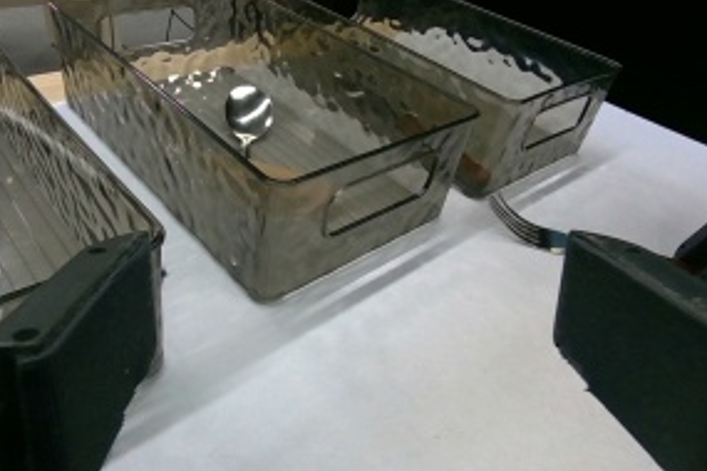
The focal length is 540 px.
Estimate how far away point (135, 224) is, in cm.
21.2
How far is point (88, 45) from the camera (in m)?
0.33
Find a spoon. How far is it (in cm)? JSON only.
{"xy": [246, 107], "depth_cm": 39.0}
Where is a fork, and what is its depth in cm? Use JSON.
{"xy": [539, 236], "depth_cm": 34.9}
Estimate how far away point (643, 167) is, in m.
0.45
